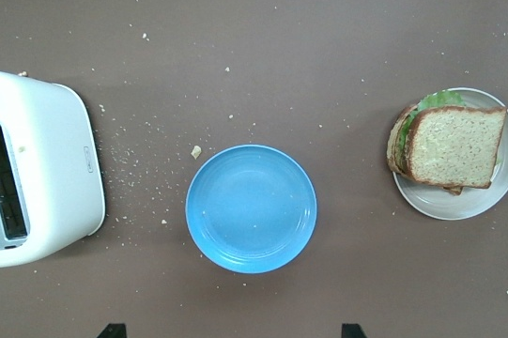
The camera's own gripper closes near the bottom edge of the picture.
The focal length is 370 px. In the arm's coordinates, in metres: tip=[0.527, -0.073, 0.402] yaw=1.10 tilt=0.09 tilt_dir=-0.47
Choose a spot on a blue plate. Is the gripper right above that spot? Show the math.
Blue plate: pixel (252, 196)
Where the gripper would land: (251, 188)
Gap right in the picture ≈ 0.001 m
Gap up in the picture ≈ -0.012 m
Picture right, in the arm's axes = (cos(yaw), sin(yaw)) = (cos(1.10), sin(1.10)) = (0.454, 0.891)
Picture up, in the arm's axes = (-sin(yaw), cos(yaw)) = (-0.891, 0.454)
Move = gap right × picture right + gap up × picture up = 0.001 × (0.454, 0.891) + (-0.012) × (-0.891, 0.454) = (0.011, -0.005) m
Goal = tip + move = (0.527, -0.073) + (0.011, -0.005) = (0.538, -0.078) m
Length of the move = √(0.011² + (-0.005)²) = 0.012 m
Lined up (within 0.02 m)? 0.012 < 0.02, so yes
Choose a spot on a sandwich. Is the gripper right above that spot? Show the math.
Sandwich: pixel (444, 142)
Where the gripper would land: (251, 188)
Gap right in the picture ≈ 0.258 m
Gap up in the picture ≈ 0.071 m
Picture right, in the arm's axes = (cos(yaw), sin(yaw)) = (cos(1.10), sin(1.10)) = (0.454, 0.891)
Picture up, in the arm's axes = (-sin(yaw), cos(yaw)) = (-0.891, 0.454)
Move = gap right × picture right + gap up × picture up = 0.258 × (0.454, 0.891) + 0.071 × (-0.891, 0.454) = (0.054, 0.262) m
Goal = tip + move = (0.527, -0.073) + (0.054, 0.262) = (0.581, 0.189) m
Length of the move = √(0.054² + 0.262²) = 0.268 m
Lined up (within 0.02 m)? 0.268 ≥ 0.02, so no
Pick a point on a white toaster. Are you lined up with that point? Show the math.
White toaster: pixel (28, 185)
Where the gripper would land: (251, 188)
Gap right in the picture ≈ -0.243 m
Gap up in the picture ≈ 0.034 m
Picture right, in the arm's axes = (cos(yaw), sin(yaw)) = (cos(1.10), sin(1.10)) = (0.454, 0.891)
Picture up, in the arm's axes = (-sin(yaw), cos(yaw)) = (-0.891, 0.454)
Move = gap right × picture right + gap up × picture up = -0.243 × (0.454, 0.891) + 0.034 × (-0.891, 0.454) = (-0.141, -0.201) m
Goal = tip + move = (0.527, -0.073) + (-0.141, -0.201) = (0.386, -0.274) m
Length of the move = √((-0.141)² + (-0.201)²) = 0.246 m
Lined up (within 0.02 m)? 0.246 ≥ 0.02, so no
